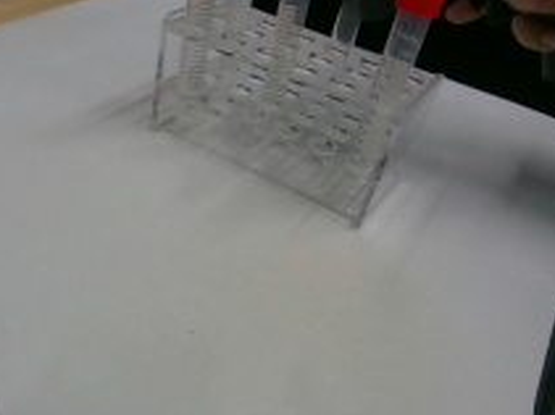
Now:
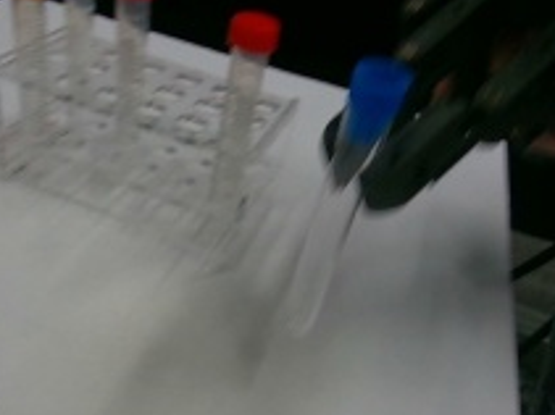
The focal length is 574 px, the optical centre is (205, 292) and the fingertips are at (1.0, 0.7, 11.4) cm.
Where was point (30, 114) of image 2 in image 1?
[188, 69]
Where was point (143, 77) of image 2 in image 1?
[297, 44]
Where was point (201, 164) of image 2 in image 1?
[344, 126]
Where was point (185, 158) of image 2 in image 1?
[329, 120]
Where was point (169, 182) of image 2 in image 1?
[311, 140]
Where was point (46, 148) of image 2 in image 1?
[197, 103]
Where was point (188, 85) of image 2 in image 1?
[338, 55]
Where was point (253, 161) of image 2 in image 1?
[397, 125]
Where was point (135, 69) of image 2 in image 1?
[290, 37]
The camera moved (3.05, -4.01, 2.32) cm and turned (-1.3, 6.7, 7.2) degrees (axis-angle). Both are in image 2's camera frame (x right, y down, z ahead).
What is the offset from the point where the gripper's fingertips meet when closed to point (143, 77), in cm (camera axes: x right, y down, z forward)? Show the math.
Match in image 1: (297, 44)
Lens distortion: small
Without the rotation = (297, 44) rotated by (1.3, -6.7, -7.2) degrees = (197, 25)
Shift in x = 197 − 143 = 54 px
Pixels from centre = 197 − 205 = -8 px
Depth = (focal length × move right − pixels from centre × move ahead) ÷ shift = (574 × 3.05 − (-8) × 2.32) ÷ 54 = (1750.7 − (-18.56)) ÷ 54 = 1769.26 ÷ 54 = 32.8 cm
Right of the camera = (x − centre x) × depth ÷ focal length = (143 − 205) × 32.8 ÷ 574 = -3.5 cm
Down from the camera = (y − centre y) × depth ÷ focal length = (77 − 292) × 32.8 ÷ 574 = -12.3 cm
Offset = (right, down, depth) − fingertips = (-3.5, -12.3, 32.8) − (1.0, 0.7, 11.4) = (-4.5, -13.0, 21.4) cm
Between the fingers? no
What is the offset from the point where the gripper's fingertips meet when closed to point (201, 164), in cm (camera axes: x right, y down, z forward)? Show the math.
Match in image 1: (344, 126)
Lens distortion: small
Without the rotation = (344, 126) rotated by (1.3, -6.7, -7.2) degrees = (253, 103)
Shift in y = 103 − 164 = -61 px
Pixels from centre = 103 − 292 = -189 px
Depth = (focal length × move down − pixels from centre × move ahead) ÷ shift = (574 × (-4.01) − (-189) × 2.32) ÷ (-61) = (-2301.74 − (-438.48)) ÷ (-61) = -1863.26 ÷ (-61) = 30.5 cm
Right of the camera = (x − centre x) × depth ÷ focal length = (201 − 205) × 30.5 ÷ 574 = -0.2 cm
Down from the camera = (y − centre y) × depth ÷ focal length = (164 − 292) × 30.5 ÷ 574 = -6.8 cm
Offset = (right, down, depth) − fingertips = (-0.2, -6.8, 30.5) − (1.0, 0.7, 11.4) = (-1.2, -7.5, 19.1) cm
Between the fingers? no
